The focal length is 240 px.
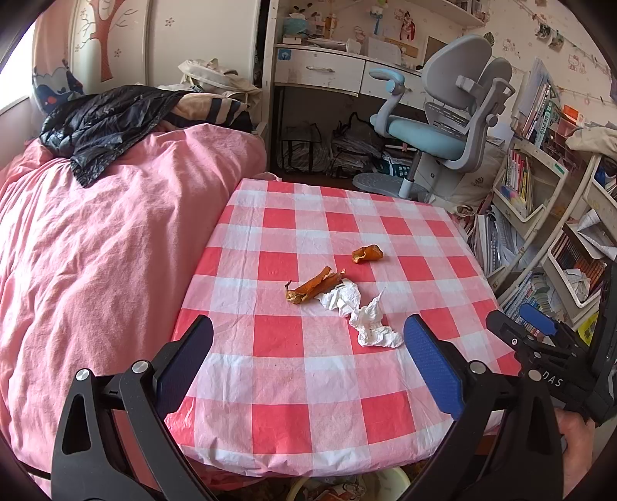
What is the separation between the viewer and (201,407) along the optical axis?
0.18 m

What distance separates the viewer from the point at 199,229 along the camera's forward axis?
1.125 ft

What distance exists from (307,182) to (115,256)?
49.21 inches

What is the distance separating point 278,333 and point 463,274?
33.8 cm

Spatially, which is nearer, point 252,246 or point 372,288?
point 372,288

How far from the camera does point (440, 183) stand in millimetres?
1010

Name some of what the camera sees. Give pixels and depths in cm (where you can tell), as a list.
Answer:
- crumpled tissue [358,312]: 25.9 cm
- black jacket [104,123]
- grey chair [451,115]: 59.8 cm
- pink bed [107,238]: 25.1 cm
- table [293,420]: 18.6 cm
- small curled peel [367,254]: 34.9 cm

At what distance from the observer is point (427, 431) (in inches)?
6.97

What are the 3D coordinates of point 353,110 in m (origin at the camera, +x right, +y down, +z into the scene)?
(0.321, -0.968, 1.410)

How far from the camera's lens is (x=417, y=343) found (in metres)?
0.10

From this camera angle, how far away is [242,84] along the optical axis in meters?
0.76

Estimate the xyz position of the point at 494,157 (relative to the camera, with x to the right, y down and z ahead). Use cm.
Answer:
(79.1, -39.2, 71.3)

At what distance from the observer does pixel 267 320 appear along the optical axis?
268mm

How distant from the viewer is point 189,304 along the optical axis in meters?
0.26

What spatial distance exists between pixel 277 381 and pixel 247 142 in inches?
22.11

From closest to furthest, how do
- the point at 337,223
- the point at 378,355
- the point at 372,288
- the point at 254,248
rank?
1. the point at 378,355
2. the point at 372,288
3. the point at 254,248
4. the point at 337,223

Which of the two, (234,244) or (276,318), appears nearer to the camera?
(276,318)

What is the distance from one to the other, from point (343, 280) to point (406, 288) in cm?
10.3
